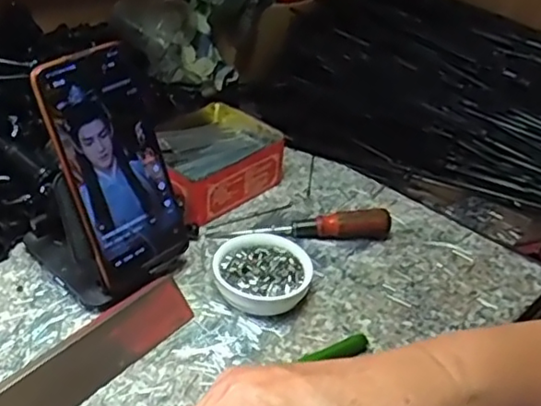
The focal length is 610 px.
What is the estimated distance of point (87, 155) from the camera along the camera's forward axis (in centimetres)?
41.5

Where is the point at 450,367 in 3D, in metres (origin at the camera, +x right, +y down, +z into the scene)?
(0.070, 0.065, 0.254)

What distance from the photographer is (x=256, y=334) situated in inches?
17.38

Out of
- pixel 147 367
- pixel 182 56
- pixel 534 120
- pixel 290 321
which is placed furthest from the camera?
pixel 182 56

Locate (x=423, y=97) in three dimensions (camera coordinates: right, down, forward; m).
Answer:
(0.160, -0.112, 0.677)

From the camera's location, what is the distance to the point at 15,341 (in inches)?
16.36

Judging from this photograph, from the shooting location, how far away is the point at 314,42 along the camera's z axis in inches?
29.11

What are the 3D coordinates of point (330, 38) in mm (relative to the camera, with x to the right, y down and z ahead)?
(69, -194, 739)

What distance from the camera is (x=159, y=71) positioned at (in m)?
0.776

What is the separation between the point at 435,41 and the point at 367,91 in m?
0.109

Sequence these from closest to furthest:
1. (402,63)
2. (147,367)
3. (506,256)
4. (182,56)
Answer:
1. (147,367)
2. (506,256)
3. (402,63)
4. (182,56)

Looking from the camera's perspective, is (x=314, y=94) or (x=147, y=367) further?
(x=314, y=94)

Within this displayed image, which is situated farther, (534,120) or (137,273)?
(534,120)

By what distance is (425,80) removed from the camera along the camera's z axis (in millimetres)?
691

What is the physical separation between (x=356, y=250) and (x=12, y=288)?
0.926 ft

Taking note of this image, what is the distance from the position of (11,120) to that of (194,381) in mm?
271

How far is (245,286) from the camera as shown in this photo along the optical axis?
46.4 cm

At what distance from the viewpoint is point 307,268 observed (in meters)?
0.468

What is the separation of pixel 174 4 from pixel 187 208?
38.5 centimetres

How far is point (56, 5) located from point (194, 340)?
65.6 cm

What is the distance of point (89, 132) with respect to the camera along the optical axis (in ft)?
1.359

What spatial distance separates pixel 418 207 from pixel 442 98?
14.9cm

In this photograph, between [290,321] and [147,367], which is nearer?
[147,367]
